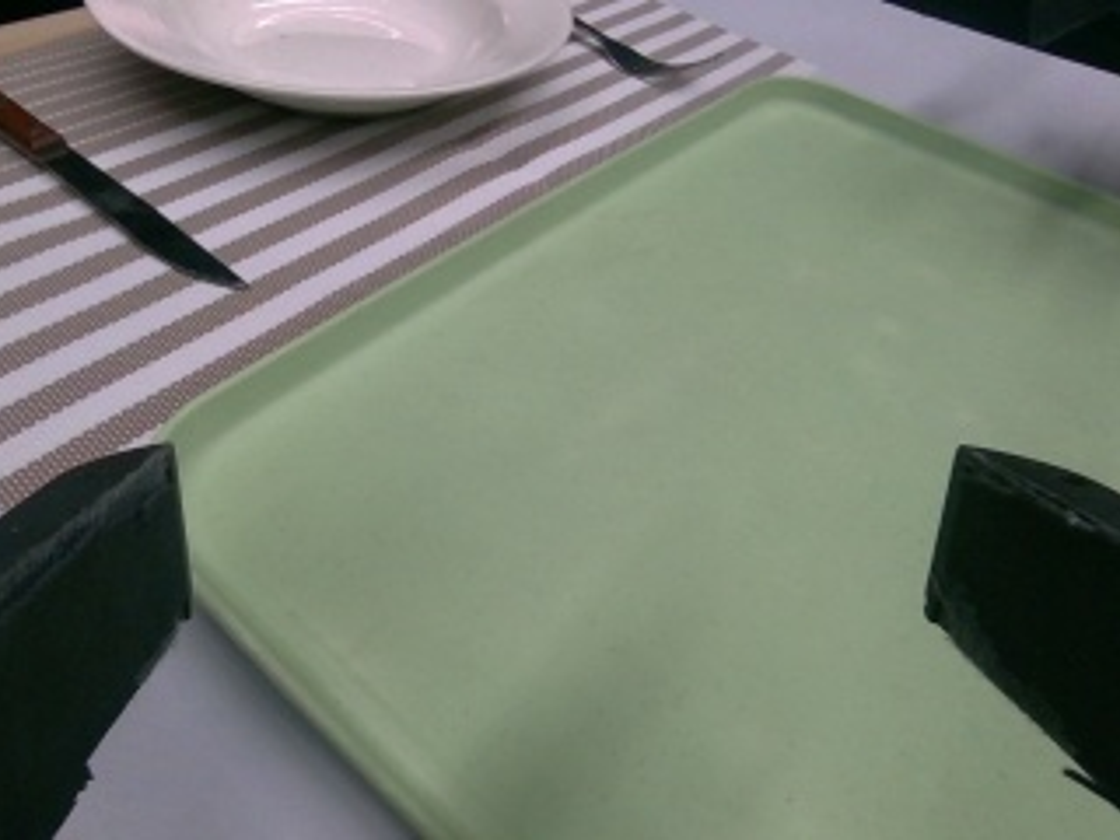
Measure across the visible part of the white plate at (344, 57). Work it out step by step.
Actual size ≈ 15.6 cm
Edges: (145, 56), (547, 56)
Size in the image = 547 - 145 = 402 px
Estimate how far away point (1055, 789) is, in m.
0.165
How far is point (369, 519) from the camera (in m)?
0.196
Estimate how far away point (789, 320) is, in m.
0.266
